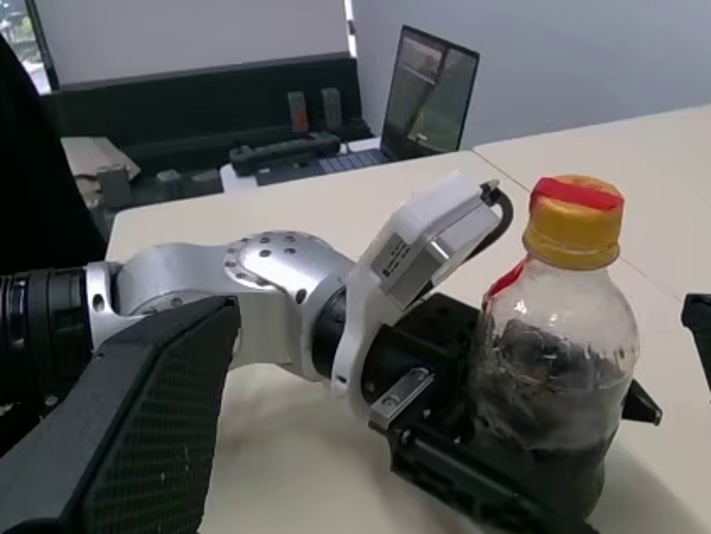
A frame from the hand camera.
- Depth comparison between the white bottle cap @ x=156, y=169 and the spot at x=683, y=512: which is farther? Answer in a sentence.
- I can't spot any white bottle cap.
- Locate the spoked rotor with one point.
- I can't spot any spoked rotor.
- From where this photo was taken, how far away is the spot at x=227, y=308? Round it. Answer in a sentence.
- The estimated depth of the spot at x=227, y=308 from the camera is 10 cm.
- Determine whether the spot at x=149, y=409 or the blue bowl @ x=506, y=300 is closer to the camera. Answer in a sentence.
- This photo doesn't show any blue bowl.
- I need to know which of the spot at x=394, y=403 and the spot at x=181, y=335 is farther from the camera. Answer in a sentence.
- Comparing the spot at x=394, y=403 with the spot at x=181, y=335, the object at greater depth is the spot at x=394, y=403.
